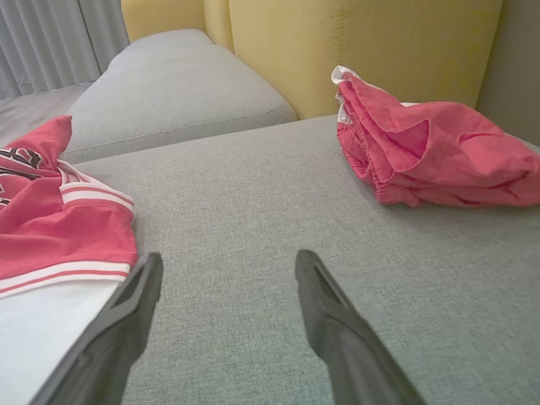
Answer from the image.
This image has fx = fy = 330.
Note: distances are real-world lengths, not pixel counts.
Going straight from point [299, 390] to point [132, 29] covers 302 cm.
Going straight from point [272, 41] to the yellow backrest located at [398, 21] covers 38 cm.
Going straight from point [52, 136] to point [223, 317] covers 27 cm.
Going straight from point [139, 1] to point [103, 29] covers 103 cm.
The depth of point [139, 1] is 249 cm.
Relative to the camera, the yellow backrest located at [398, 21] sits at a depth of 57 cm.
